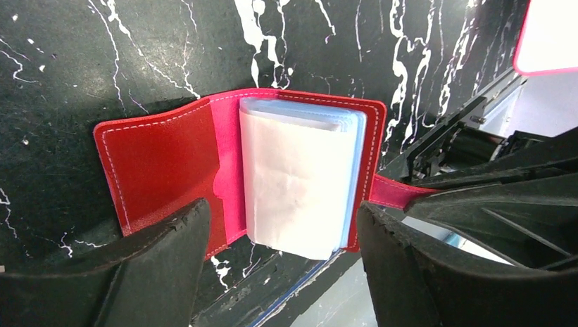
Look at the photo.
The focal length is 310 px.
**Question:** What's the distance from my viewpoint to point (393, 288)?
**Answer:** 0.095m

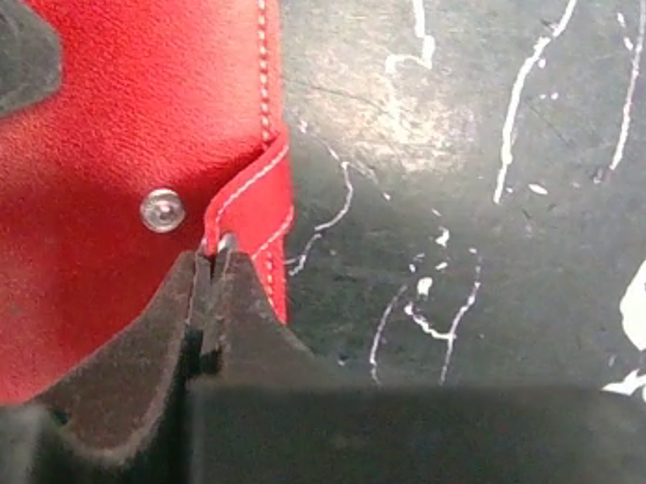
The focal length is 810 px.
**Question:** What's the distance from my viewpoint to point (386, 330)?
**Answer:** 0.211m

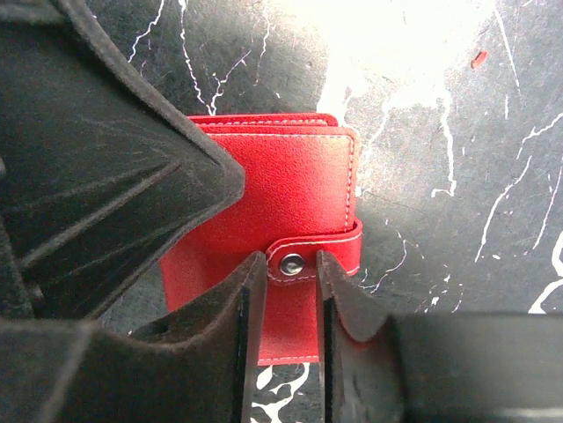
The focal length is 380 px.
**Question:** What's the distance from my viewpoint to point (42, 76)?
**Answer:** 0.069m

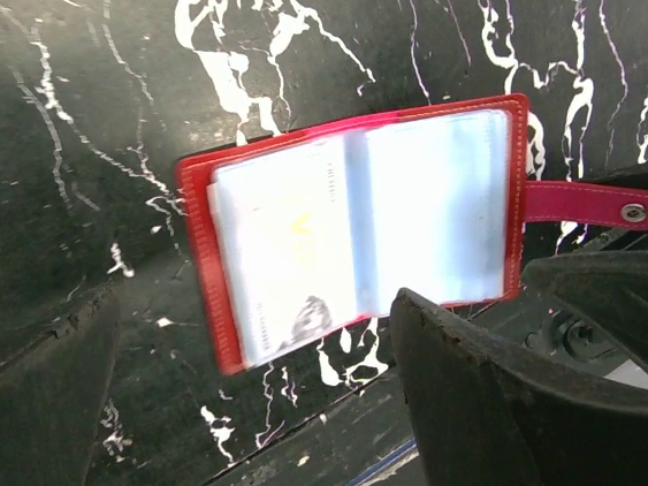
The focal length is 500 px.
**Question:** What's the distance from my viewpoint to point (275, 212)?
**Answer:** 0.207m

